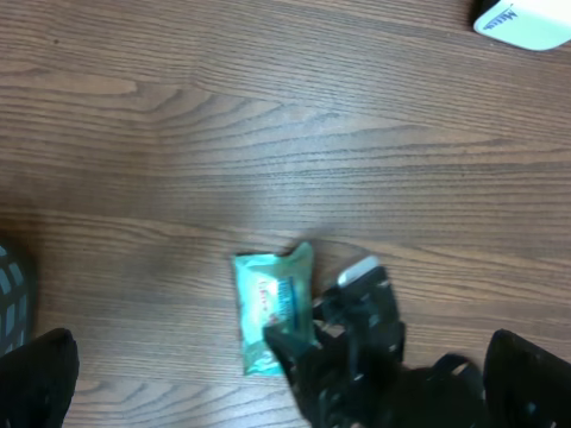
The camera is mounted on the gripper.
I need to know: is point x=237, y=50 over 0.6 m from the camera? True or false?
false
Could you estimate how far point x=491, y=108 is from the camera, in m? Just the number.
0.397
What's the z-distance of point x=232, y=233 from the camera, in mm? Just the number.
369
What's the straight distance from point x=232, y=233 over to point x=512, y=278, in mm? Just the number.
308
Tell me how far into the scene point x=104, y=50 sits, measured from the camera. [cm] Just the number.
33.2
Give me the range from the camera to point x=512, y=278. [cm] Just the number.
42.5
